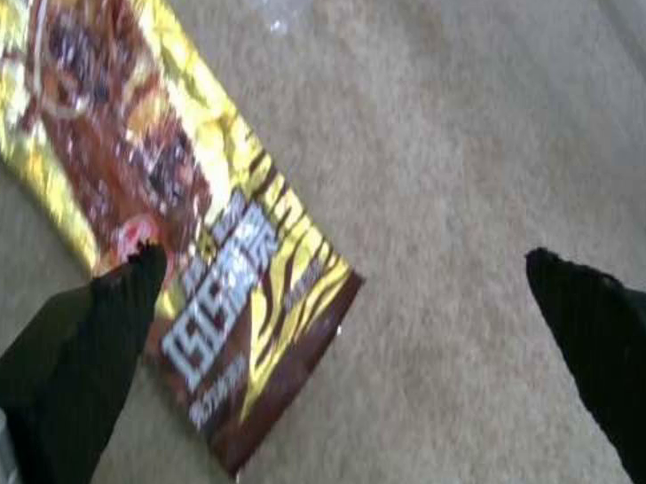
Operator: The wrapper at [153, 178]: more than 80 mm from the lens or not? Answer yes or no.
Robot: yes
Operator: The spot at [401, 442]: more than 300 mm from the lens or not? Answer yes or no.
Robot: no
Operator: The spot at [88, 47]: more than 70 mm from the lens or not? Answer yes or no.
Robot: yes
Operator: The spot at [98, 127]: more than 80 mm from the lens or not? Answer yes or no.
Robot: yes
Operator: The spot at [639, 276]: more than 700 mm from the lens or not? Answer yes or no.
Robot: no
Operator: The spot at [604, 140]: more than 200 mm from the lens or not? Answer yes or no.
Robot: yes
